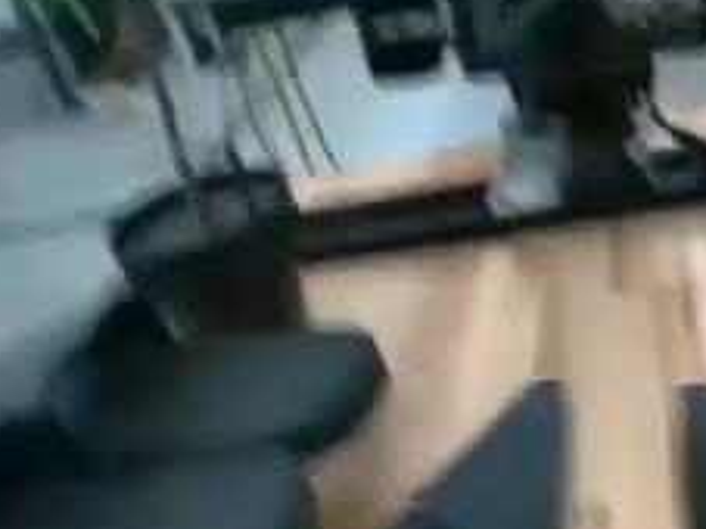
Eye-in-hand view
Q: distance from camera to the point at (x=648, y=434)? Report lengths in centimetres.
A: 50.8 centimetres.
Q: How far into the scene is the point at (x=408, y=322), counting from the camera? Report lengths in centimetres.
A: 68.0 centimetres.
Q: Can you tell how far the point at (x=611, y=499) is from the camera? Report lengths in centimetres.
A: 47.7 centimetres.
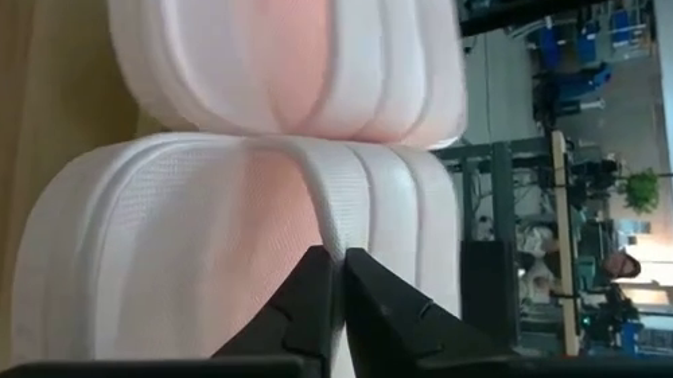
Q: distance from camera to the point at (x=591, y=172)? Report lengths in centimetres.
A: 260.0 centimetres.
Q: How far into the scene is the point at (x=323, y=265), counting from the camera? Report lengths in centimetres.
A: 9.2 centimetres.
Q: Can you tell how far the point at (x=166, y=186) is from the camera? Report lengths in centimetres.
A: 9.8 centimetres.
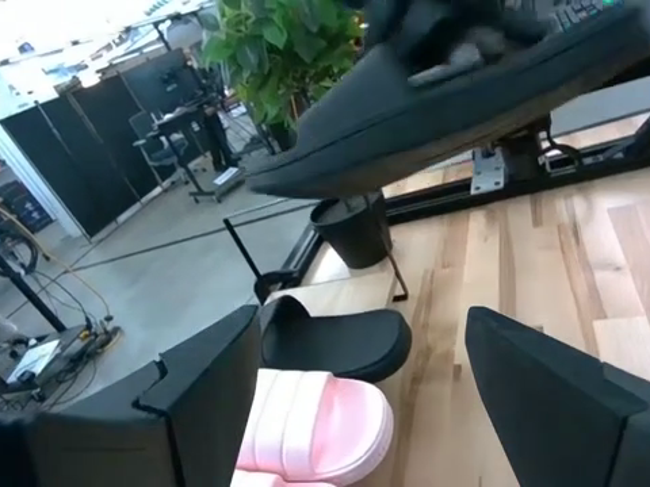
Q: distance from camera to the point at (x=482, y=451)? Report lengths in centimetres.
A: 37.1 centimetres.
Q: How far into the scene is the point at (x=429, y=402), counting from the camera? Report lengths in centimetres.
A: 43.7 centimetres.
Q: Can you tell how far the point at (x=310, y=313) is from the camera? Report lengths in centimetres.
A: 59.5 centimetres.
